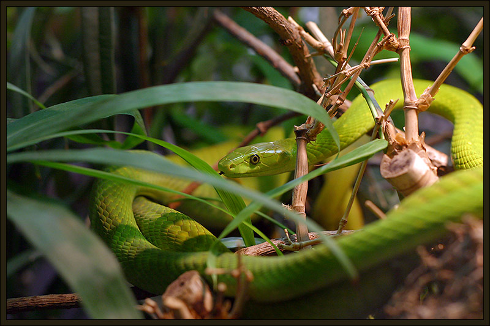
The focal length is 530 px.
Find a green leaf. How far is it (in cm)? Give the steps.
Position in the image: (158, 98)
Edge pixels: (9, 125), (320, 106)
Span in the image = √((320 - 9)² + (125 - 106)²) = 312 px
Physical span ≈ 15.0 cm
Depth = focal length · physical span / span in the image = 530 · 15.0 / 312 = 25.5 cm
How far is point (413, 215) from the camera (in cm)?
22.3
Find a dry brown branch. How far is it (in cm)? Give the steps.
Position in the image: (407, 75)
Edge pixels: (402, 7), (411, 141)
Span in the image = √((411 - 402)² + (141 - 7)²) = 134 px
Physical span ≈ 7.7 cm
Depth = focal length · physical span / span in the image = 530 · 7.7 / 134 = 30.5 cm
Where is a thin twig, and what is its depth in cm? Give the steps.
Position in the image: (293, 47)
Edge pixels: (264, 7), (317, 97)
Span in the image = √((317 - 264)² + (97 - 7)²) = 104 px
Physical span ≈ 8.2 cm
Depth = focal length · physical span / span in the image = 530 · 8.2 / 104 = 41.8 cm
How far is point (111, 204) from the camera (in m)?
0.380
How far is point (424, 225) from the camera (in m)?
0.223
